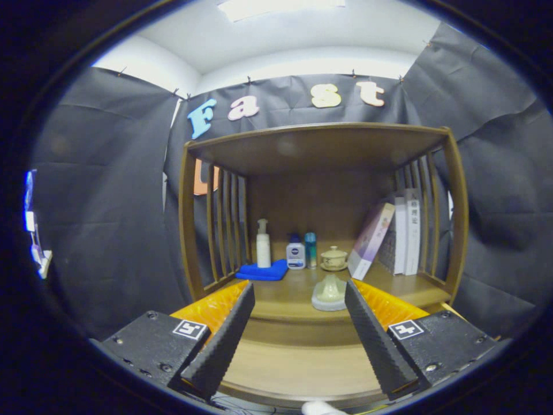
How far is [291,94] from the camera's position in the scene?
1.033m

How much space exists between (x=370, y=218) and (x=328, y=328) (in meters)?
0.393

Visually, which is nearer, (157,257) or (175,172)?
(157,257)

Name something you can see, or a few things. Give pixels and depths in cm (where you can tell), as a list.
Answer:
- wooden cabinet (321, 219): 61.4 cm
- countertop (286, 300): 36.1 cm
- pale lidded dish (329, 293): 30.4 cm
- drawer (298, 369)

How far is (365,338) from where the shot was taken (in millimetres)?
71

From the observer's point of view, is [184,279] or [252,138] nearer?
[252,138]

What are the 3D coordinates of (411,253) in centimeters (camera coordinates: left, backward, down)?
(-34.7, -37.4, 14.1)

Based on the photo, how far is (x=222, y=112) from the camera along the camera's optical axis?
3.729 feet

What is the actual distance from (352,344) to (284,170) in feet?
1.893

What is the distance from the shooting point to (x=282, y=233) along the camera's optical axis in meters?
0.645

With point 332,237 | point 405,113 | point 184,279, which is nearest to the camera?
point 332,237

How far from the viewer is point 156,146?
1024 mm

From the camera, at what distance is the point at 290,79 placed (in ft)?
3.446

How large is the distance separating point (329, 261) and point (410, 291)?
0.899ft

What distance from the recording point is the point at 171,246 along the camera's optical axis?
1.073 m

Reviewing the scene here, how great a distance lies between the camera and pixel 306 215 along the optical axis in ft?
2.056

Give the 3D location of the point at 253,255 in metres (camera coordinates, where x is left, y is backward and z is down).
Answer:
(0.087, -0.662, 0.199)

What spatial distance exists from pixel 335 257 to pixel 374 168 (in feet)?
1.152
